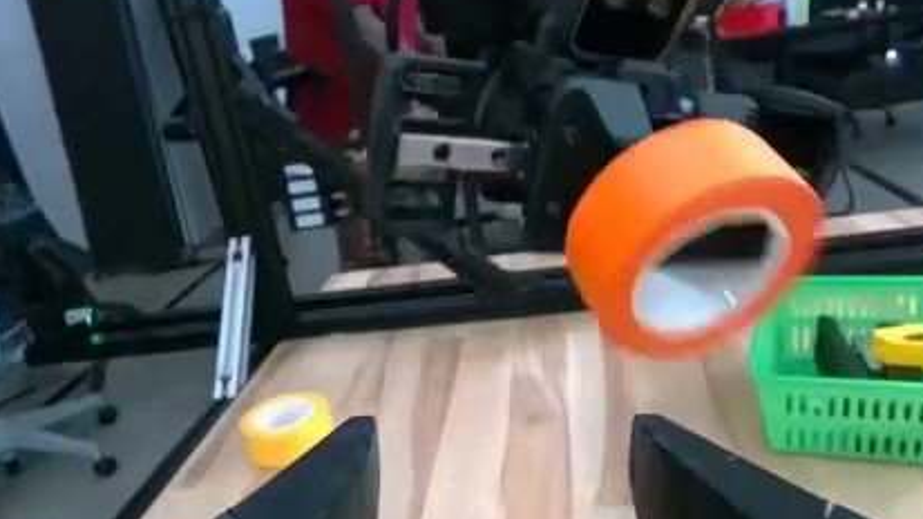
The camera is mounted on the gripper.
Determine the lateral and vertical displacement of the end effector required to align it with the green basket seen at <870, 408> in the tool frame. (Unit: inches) right by 8.3 inches; down by 4.6 inches
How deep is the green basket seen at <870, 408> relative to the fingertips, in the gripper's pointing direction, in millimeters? 246 millimeters
